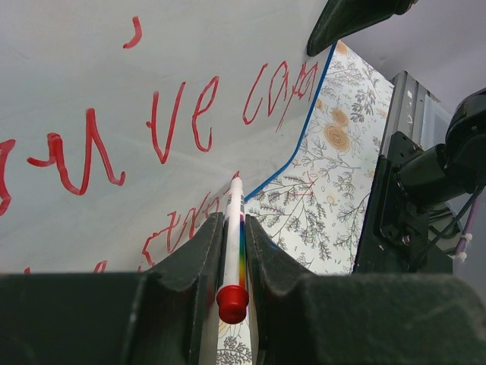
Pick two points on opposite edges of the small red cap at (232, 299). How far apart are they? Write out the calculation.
Real size ≈ 1.1 cm
Edge pixels: (232, 285), (232, 323)
Size in the image = 323 − 285 = 38 px
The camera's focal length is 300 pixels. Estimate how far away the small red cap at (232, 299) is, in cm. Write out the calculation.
Distance from the camera = focal length × real size ÷ size in the image = 300 × 1.1 ÷ 38 = 8.7 cm
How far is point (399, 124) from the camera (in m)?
0.46
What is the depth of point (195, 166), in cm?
16.6
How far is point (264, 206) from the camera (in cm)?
26.9
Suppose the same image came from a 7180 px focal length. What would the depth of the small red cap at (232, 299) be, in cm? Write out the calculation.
Distance from the camera = focal length × real size ÷ size in the image = 7180 × 1.1 ÷ 38 = 207.8 cm
